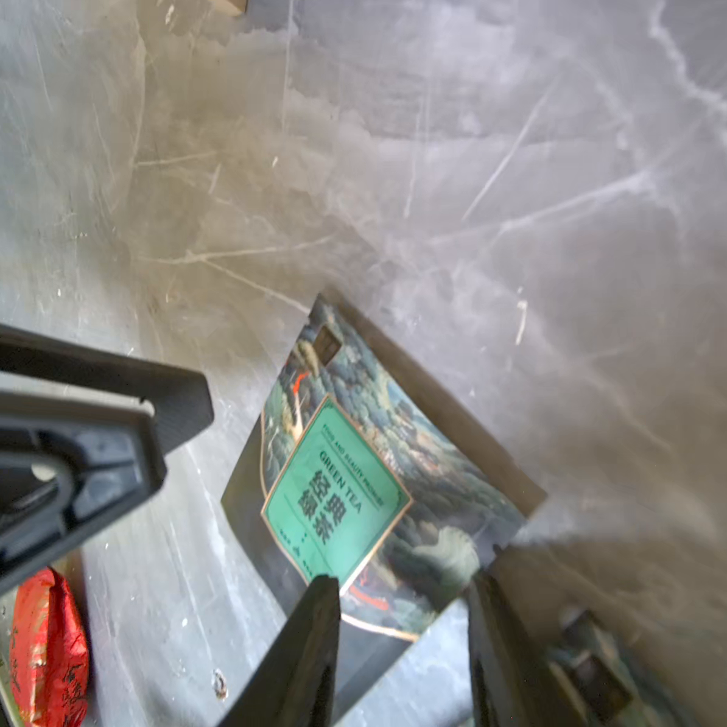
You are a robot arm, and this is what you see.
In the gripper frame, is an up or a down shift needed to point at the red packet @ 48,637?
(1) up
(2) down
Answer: (2)
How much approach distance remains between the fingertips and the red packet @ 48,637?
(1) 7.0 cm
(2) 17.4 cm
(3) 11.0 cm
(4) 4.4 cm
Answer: (1)
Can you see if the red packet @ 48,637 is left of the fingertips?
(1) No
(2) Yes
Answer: (2)
